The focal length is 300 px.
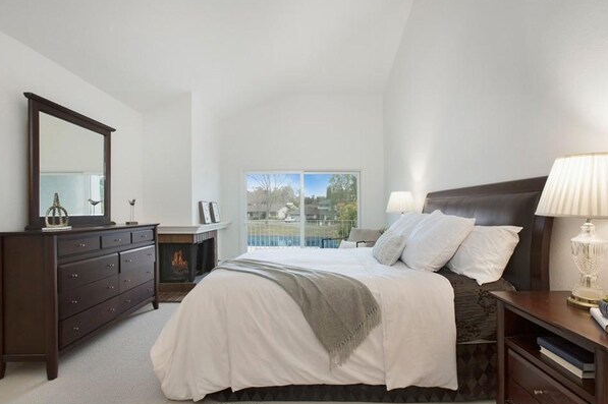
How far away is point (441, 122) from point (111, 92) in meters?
3.61

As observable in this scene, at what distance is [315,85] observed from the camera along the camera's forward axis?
515cm

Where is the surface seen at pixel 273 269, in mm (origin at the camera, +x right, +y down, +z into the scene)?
(-199, 435, 1933)

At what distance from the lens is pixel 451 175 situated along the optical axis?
291cm

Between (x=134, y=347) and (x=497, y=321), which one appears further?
(x=134, y=347)

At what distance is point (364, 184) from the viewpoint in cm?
540

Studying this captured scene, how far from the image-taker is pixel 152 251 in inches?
127

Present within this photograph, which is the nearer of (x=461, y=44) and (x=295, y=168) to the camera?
(x=461, y=44)

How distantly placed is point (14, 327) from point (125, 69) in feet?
8.20

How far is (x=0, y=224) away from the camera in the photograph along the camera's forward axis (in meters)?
2.06

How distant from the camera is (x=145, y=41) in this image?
2881 millimetres

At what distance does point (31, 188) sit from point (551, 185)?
3.25 metres

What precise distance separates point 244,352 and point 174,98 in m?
3.53

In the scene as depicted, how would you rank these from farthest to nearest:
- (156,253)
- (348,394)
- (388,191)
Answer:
(388,191)
(156,253)
(348,394)

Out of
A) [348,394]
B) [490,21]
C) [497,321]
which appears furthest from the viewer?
[490,21]

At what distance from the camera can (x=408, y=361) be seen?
63.2 inches

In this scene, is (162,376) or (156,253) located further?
(156,253)

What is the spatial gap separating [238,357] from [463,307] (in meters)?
1.26

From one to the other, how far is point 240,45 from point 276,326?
3.12 m

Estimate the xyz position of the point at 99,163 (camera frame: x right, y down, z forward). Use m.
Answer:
(-2.14, -0.40, 3.10)

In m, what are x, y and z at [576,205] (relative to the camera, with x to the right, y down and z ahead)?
(1.05, 0.01, 1.16)

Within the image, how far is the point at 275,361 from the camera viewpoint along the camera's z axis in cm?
163

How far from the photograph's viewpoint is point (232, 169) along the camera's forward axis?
541 cm
